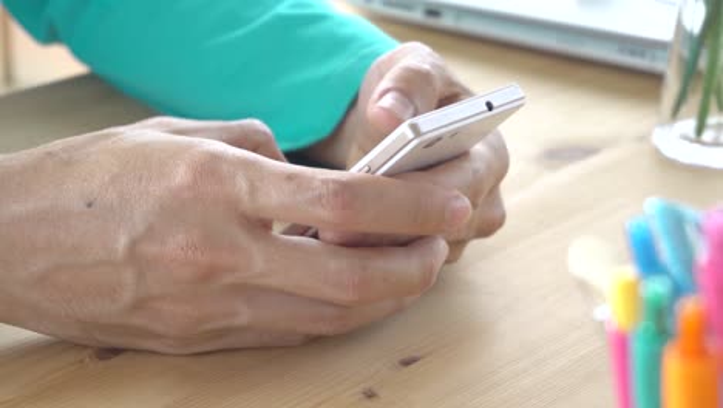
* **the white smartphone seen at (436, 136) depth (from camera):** 77.4 cm
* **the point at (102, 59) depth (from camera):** 110.7 cm
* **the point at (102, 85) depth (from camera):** 112.0 cm
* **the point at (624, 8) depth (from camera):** 115.4 cm
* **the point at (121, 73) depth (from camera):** 108.9 cm
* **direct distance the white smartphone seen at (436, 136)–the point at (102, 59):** 38.4 cm
